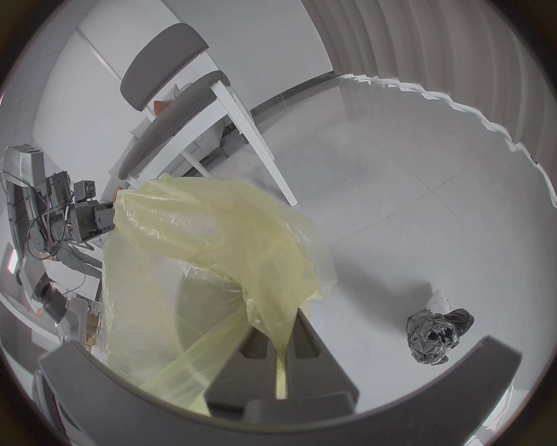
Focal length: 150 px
| the point at (192,138) depth from viewpoint | 29.2 cm |
| camera-to-point at (362,265) distance | 32.5 cm |
| depth at the point at (415,199) | 32.8 cm |
